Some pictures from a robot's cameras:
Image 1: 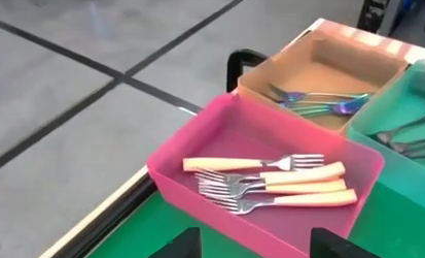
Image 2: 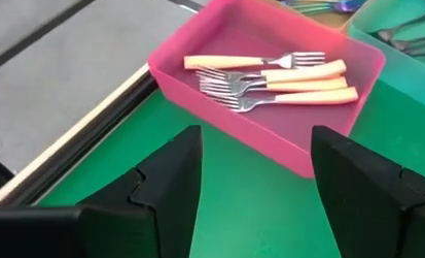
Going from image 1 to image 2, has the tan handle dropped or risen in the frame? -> Risen.
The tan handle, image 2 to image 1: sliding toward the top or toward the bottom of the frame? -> Toward the bottom.
